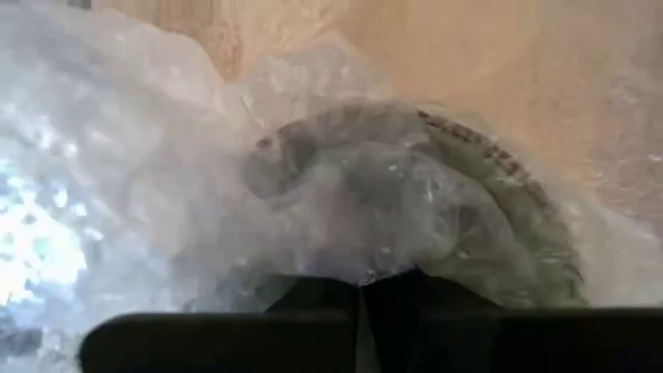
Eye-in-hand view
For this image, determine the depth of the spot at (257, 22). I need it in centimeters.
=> approximately 18.0 cm
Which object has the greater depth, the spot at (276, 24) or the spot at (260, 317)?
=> the spot at (276, 24)
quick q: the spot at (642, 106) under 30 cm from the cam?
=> yes
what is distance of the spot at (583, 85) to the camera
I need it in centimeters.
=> approximately 15.5 cm
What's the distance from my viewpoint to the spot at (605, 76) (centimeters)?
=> approximately 15.3 cm
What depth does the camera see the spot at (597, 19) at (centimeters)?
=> approximately 15.3 cm
